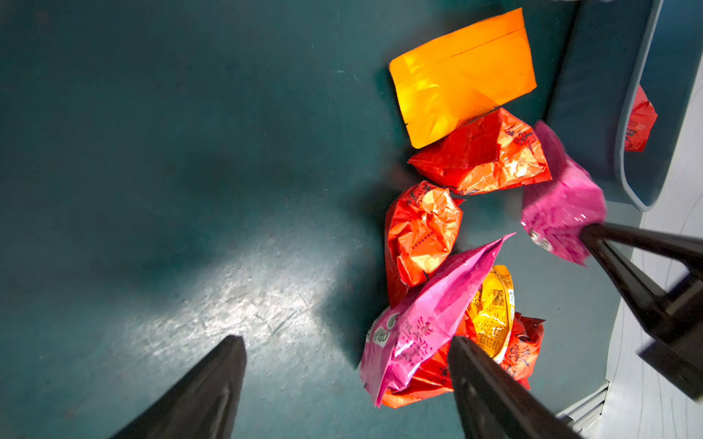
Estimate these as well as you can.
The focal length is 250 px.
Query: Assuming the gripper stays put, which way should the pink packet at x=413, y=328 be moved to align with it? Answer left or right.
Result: left
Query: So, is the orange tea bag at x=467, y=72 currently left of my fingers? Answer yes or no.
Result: no
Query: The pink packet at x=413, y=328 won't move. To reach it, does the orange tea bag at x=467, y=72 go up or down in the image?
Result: down
